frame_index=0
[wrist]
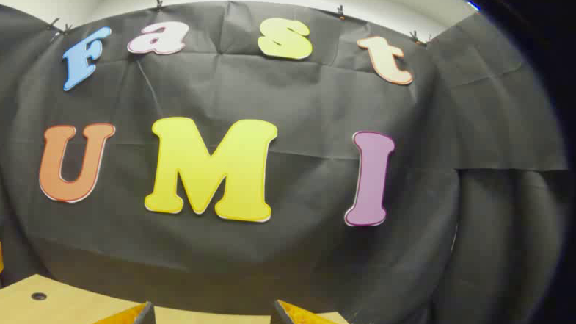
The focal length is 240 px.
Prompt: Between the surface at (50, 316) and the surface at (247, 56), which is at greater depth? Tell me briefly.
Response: Probably the surface at (247, 56).

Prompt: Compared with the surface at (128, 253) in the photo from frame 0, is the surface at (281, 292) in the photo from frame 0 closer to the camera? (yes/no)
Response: no

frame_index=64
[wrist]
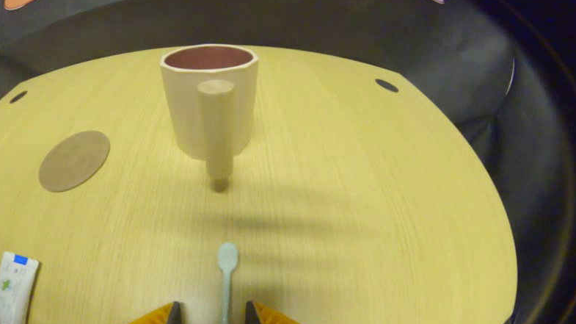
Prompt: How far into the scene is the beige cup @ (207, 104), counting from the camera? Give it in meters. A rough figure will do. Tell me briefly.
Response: Looks like 0.13 metres.

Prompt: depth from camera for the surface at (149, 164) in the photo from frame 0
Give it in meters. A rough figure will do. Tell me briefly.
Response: I'd estimate 0.59 metres.

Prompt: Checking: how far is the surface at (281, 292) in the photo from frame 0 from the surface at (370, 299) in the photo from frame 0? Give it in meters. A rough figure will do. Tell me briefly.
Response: roughly 0.34 metres

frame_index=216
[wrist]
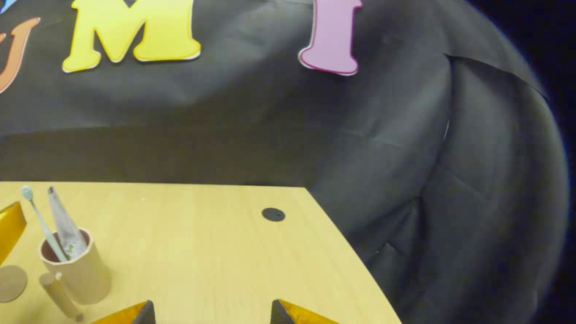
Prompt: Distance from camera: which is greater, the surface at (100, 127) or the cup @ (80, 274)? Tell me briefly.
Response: The surface at (100, 127) lies farther out.

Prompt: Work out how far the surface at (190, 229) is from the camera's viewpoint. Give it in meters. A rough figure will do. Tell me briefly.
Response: Depth: 0.41 metres.

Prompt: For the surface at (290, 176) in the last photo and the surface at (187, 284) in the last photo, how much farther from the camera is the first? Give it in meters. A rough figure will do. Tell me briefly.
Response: 0.38 metres, approximately.

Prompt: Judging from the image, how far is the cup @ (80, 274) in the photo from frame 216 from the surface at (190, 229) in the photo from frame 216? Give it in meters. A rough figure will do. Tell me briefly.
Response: Best guess: 0.25 metres.

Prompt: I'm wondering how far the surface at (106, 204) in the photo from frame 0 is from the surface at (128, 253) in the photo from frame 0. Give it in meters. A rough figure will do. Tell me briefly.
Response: I'd say 0.18 metres.

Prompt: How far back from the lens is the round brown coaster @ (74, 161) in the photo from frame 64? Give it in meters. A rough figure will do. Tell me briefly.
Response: Estimated at 0.18 metres.

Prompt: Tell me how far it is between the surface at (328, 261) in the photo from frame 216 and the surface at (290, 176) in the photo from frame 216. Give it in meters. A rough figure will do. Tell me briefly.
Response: Roughly 0.31 metres in a straight line.

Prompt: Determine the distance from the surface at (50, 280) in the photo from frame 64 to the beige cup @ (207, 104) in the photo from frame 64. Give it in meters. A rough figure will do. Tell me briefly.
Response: approx 0.20 metres

